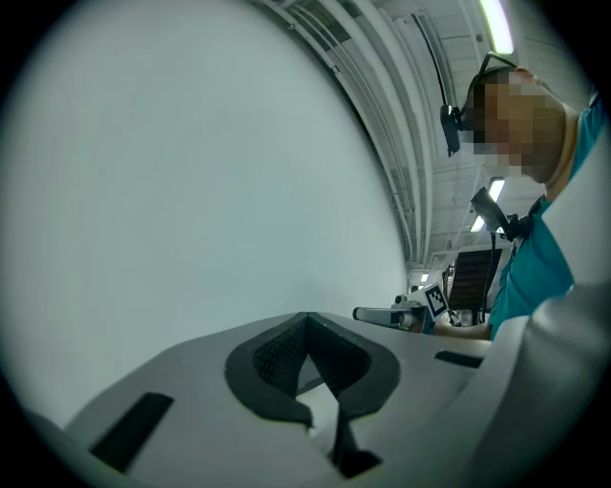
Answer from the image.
Could you tell me how far apart pixel 385,227 and pixel 256,295 really are?
A) 127.2 centimeters
B) 207.0 centimeters
Answer: A
Could you tell me how far apart pixel 345,237 and pixel 385,304 really are?
A) 92.3 centimeters
B) 45.5 centimeters
C) 22.4 centimeters
Answer: A
Could you tell me how far apart pixel 278,253 and pixel 213,171 really are?
A) 8.7 centimeters
B) 17.8 centimeters
C) 12.5 centimeters
Answer: B
For this image, determine the depth of pixel 278,253.
A) 27.0 centimeters
B) 13.3 centimeters
C) 54.9 centimeters
Answer: A
what is the distance from camera to pixel 385,227 minus the distance to pixel 249,120
A) 96.4 centimeters
B) 205.1 centimeters
Answer: A
Estimate the distance between the camera and pixel 385,304.
A) 105.3 centimeters
B) 50.4 centimeters
Answer: A
From this vantage point, how far off is pixel 256,295?
A) 84.8 centimeters
B) 11.7 centimeters
C) 22.7 centimeters
D) 43.8 centimeters
Answer: C
